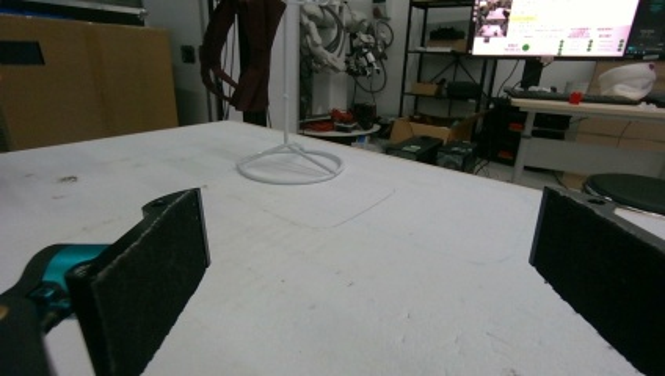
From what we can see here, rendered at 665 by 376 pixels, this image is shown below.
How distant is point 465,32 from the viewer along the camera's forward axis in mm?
2951

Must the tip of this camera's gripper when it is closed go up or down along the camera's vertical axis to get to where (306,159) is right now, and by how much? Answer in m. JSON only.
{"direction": "up", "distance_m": 0.047}

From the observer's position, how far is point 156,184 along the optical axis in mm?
377

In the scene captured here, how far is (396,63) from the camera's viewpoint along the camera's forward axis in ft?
11.314

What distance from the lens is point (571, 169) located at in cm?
163.5

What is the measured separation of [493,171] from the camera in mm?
2497

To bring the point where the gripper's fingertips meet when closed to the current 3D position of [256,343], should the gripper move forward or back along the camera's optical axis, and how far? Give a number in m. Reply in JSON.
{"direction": "forward", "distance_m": 0.064}

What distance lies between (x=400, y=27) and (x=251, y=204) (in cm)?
345.5

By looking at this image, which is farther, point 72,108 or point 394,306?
point 72,108

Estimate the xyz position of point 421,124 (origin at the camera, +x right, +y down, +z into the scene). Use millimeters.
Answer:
(694, -493, 2667)

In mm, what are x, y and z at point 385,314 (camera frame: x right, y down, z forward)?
(31, 74, 199)

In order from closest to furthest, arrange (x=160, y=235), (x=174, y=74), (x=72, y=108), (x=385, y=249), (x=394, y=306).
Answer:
(x=160, y=235)
(x=394, y=306)
(x=385, y=249)
(x=72, y=108)
(x=174, y=74)

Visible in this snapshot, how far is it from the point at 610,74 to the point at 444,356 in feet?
5.717

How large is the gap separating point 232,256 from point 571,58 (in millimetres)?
1706

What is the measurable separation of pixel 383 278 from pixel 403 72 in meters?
3.431

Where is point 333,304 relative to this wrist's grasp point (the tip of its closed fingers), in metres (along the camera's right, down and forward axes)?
(-0.008, 0.064, 0.093)

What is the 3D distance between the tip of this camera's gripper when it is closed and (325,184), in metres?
0.280

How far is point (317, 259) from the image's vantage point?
0.818 feet

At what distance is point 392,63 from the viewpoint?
346.2cm

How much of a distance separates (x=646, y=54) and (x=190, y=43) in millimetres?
2319

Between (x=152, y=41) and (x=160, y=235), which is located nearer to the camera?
(x=160, y=235)

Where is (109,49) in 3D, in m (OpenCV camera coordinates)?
(-1.087, -0.673, 1.645)

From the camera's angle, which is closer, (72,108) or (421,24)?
(72,108)

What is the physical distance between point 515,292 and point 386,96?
11.672ft

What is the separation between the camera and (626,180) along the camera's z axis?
1.003 meters

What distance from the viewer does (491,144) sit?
2.675m

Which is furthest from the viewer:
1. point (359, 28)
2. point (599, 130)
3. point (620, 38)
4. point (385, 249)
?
point (359, 28)
